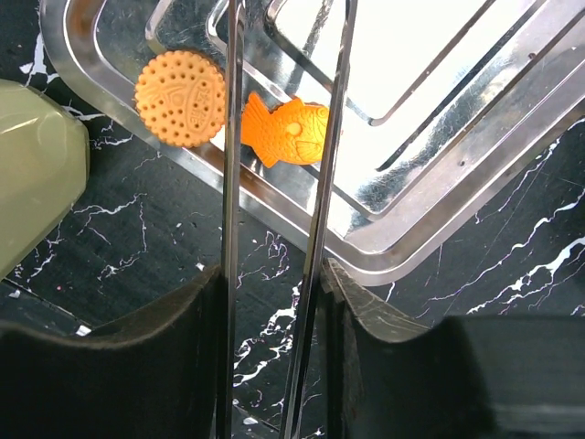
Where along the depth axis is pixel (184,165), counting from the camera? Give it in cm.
20.8 cm.
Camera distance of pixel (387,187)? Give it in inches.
9.1 in.
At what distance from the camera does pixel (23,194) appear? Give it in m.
0.137 m.
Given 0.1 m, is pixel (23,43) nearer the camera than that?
No.
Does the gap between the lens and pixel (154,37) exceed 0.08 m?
Yes.
